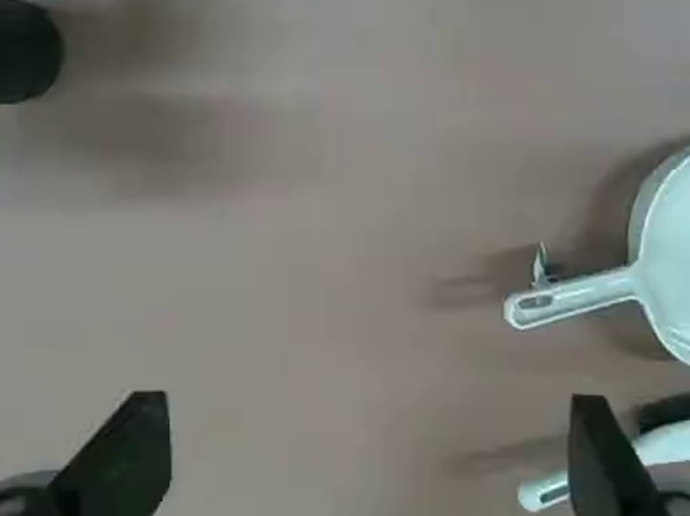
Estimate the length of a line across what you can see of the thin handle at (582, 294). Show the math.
Actual size ~ 11.6 cm
Endpoints: (507, 315), (634, 281)
Size in pixels = sqrt((634 - 507)**2 + (315 - 281)**2) = 131 px
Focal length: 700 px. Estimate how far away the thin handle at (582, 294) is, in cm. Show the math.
Depth = focal length * actual size / size in pixels = 700 * 11.6 / 131 = 62.0 cm
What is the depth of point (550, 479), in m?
0.62
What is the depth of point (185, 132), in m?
0.65
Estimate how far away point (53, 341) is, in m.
0.68
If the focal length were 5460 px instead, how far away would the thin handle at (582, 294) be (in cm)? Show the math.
Depth = focal length * actual size / size in pixels = 5460 * 11.6 / 131 = 483.5 cm
